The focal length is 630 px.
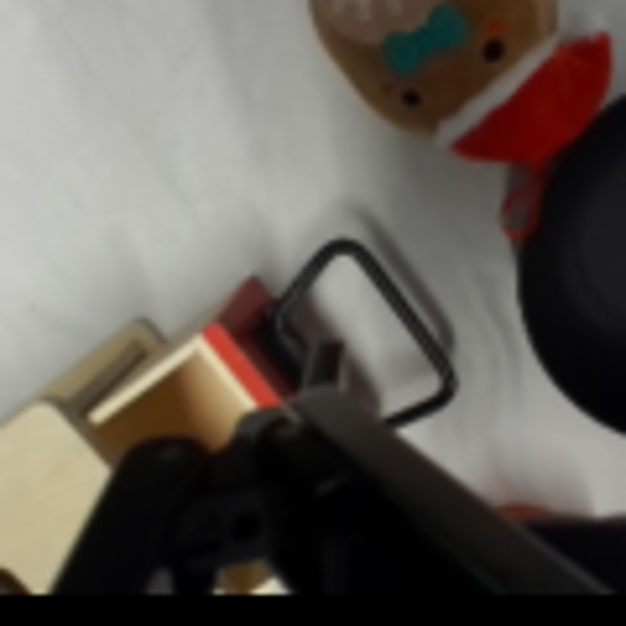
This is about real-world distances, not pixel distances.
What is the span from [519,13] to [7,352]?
1.111ft

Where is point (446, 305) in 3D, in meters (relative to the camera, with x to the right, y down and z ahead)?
(0.076, -0.004, 0.352)

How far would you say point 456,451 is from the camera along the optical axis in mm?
378

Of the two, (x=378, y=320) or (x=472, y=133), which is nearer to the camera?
(x=472, y=133)

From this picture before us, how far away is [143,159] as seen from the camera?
1.158ft

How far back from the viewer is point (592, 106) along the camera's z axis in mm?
238

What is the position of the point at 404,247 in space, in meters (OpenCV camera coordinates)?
(0.051, -0.036, 0.346)

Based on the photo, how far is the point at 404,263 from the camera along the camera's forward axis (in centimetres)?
34.8

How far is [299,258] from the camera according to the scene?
14.05 inches

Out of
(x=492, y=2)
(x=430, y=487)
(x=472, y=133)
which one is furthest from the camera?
(x=472, y=133)

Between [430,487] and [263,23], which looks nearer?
[430,487]

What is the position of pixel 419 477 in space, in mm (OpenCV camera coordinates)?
(15, 22, 86)

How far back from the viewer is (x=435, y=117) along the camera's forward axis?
0.257 meters

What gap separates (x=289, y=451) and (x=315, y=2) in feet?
0.715

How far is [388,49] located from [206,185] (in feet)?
0.471

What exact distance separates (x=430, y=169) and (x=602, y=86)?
0.109 metres

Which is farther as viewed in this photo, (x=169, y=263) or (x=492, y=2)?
(x=169, y=263)

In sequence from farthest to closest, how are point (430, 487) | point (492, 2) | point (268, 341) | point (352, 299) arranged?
1. point (352, 299)
2. point (268, 341)
3. point (492, 2)
4. point (430, 487)

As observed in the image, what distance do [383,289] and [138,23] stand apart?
0.188 m

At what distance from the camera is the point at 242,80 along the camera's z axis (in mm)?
332

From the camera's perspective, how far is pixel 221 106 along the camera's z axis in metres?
0.338

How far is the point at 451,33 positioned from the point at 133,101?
0.186 meters

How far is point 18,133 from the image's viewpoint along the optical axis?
1.178 feet
